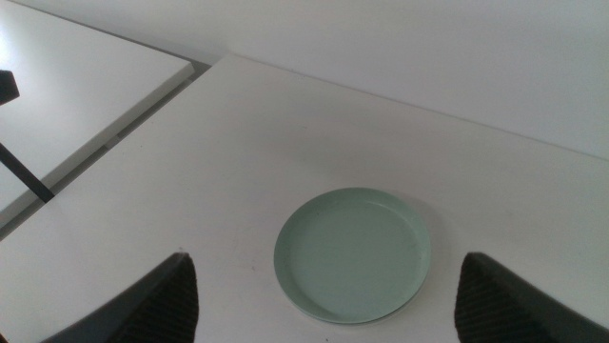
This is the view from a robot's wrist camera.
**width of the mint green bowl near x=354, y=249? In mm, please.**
Looks like 183mm.

